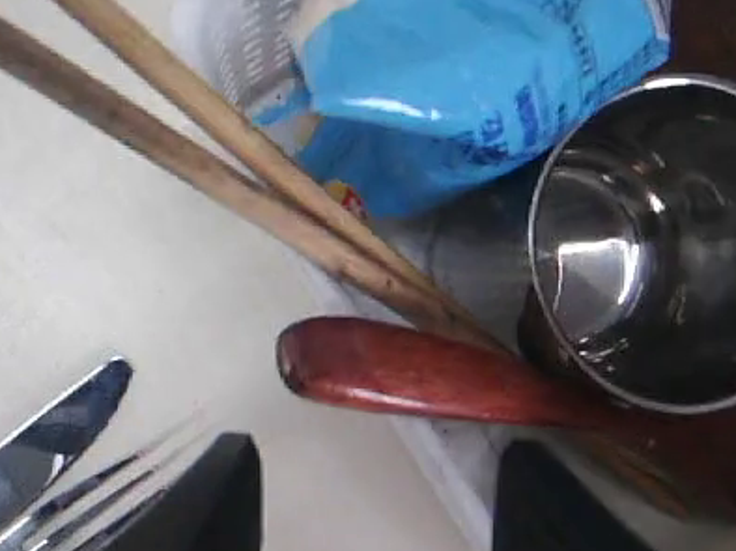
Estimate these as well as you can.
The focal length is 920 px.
[request] From the camera, how far is the point at (292, 294)?
[reply] 0.257 meters
[request] Say whether the point at (51, 23) sits closer to the lens than the point at (473, 71) does.
[reply] No
[request] depth of the point at (202, 352)
[reply] 0.252 meters
